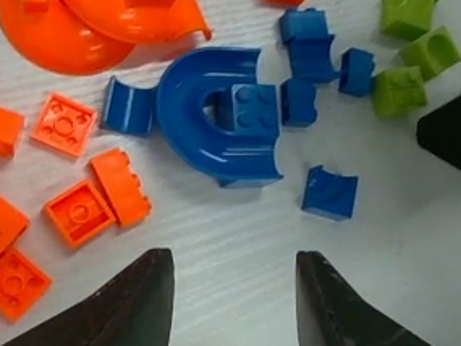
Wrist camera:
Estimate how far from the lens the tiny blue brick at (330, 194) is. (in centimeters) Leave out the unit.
22.5
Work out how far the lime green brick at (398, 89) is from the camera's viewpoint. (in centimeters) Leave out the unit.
23.5
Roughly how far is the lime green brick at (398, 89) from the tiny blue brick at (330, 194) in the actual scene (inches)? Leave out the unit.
1.9
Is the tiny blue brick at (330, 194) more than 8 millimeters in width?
yes
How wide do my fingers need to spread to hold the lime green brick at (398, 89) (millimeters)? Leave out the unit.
19
